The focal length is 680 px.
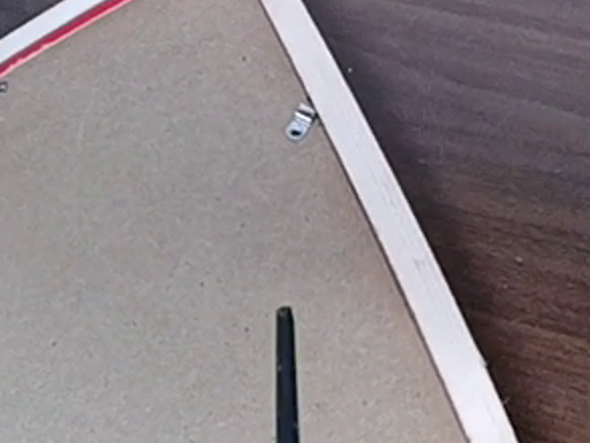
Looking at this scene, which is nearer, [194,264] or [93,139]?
[194,264]

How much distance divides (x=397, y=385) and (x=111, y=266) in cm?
13.3

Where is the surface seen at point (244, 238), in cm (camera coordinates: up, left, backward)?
(-0.7, 2.1, -28.1)

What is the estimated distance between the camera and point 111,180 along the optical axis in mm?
306

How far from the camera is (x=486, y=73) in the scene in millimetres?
286

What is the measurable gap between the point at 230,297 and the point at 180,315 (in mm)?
23

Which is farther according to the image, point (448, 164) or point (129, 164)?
point (129, 164)

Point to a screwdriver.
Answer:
(284, 441)

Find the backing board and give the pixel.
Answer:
(87, 361)

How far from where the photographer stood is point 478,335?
0.828ft

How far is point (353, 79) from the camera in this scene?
0.300 meters

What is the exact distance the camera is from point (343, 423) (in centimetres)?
24.5

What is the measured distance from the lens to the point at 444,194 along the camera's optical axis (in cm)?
27.4

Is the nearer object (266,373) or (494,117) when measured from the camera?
(266,373)

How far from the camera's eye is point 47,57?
0.341 meters

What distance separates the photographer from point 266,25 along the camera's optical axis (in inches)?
12.30

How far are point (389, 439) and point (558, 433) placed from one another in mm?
64

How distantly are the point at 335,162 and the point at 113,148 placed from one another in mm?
106

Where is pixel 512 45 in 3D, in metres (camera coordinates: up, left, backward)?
(0.079, -0.096, -0.287)
